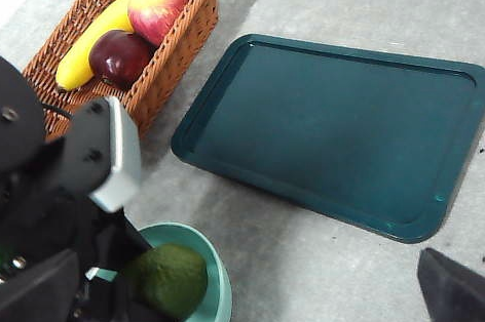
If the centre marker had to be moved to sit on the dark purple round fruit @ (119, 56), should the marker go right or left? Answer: left
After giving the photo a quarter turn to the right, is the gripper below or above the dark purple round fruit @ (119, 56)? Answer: below
